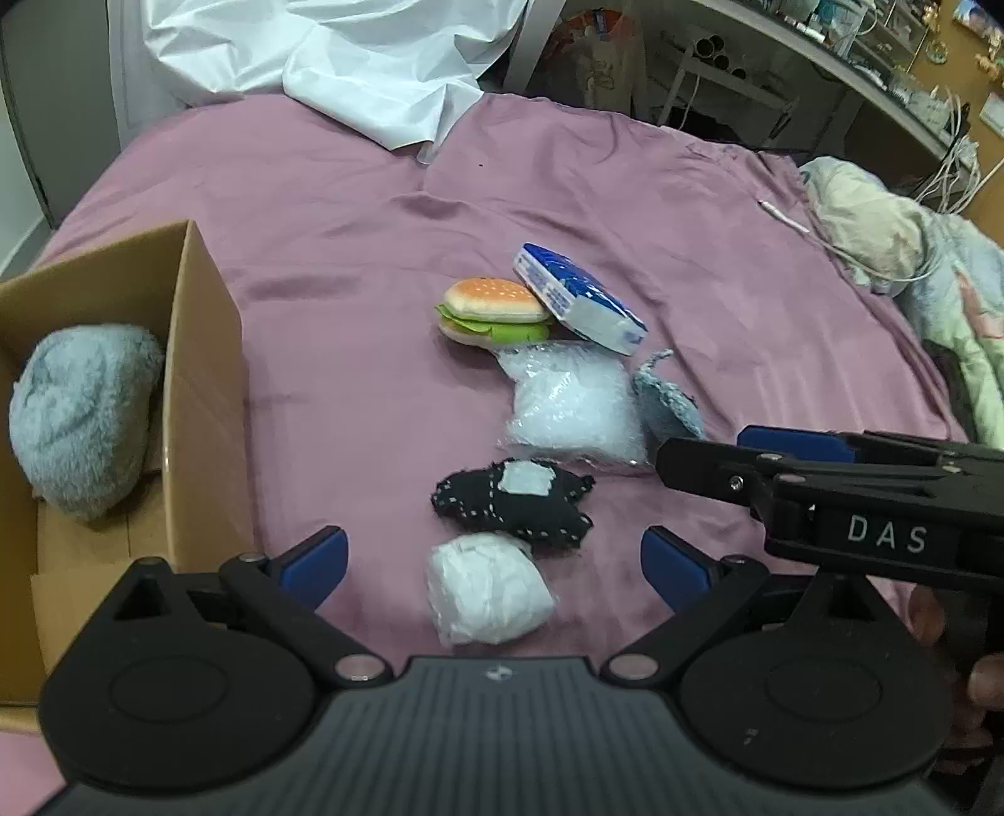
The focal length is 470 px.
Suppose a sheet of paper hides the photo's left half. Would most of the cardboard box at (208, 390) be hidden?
Yes
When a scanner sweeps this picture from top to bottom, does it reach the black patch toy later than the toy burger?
Yes
